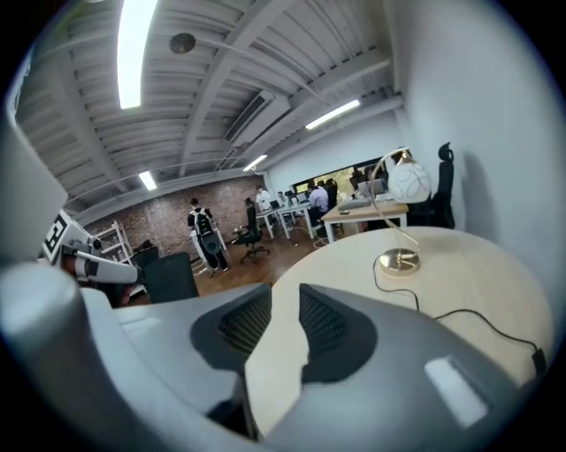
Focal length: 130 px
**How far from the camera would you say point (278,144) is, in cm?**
424.2 centimeters.

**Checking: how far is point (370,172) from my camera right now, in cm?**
169.1 centimeters.

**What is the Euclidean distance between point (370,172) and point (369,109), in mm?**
1842 millimeters.

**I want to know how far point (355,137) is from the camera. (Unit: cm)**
298.3 centimeters.

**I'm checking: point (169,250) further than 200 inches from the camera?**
No.

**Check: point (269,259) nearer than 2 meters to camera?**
No.

